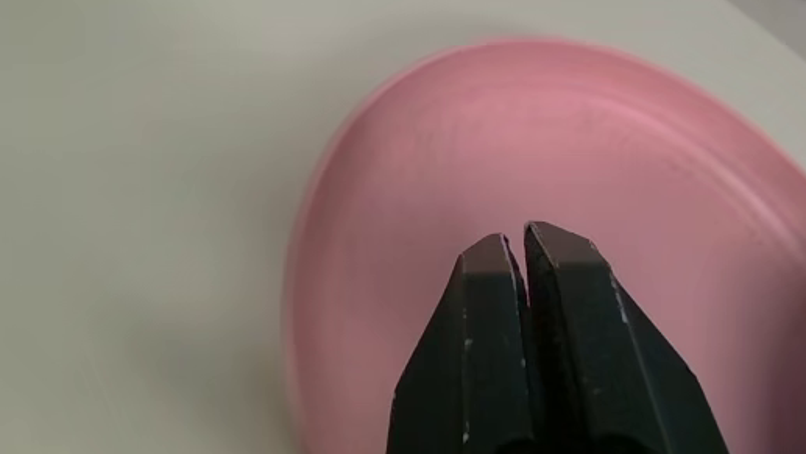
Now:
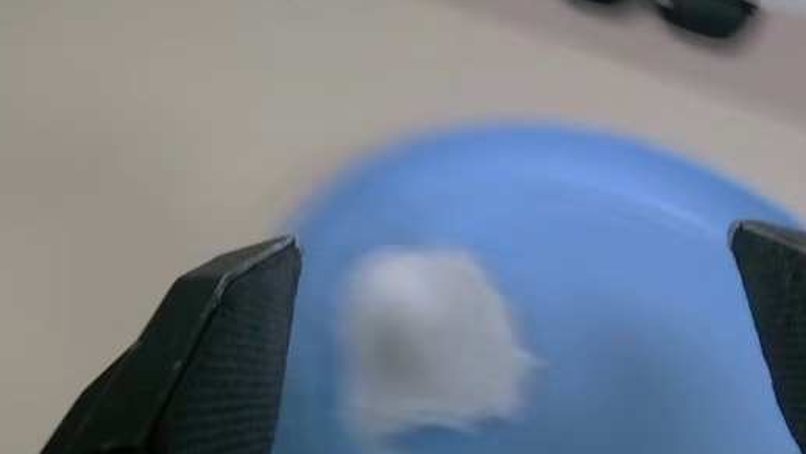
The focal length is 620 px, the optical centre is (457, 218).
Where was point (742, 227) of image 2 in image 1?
on the gripper
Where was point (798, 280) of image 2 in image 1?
on the gripper
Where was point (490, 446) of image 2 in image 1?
hidden
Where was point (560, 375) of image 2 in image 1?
hidden
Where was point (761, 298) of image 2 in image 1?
on the gripper
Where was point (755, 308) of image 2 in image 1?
on the gripper
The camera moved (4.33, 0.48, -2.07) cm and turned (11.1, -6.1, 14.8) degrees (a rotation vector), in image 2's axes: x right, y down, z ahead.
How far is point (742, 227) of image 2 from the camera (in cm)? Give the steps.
In image 1: it moves with the camera, so can't triangulate
Estimated depth ≈ 10.1 cm
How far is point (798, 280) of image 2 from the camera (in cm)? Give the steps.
In image 1: it moves with the camera, so can't triangulate
Estimated depth ≈ 8.3 cm
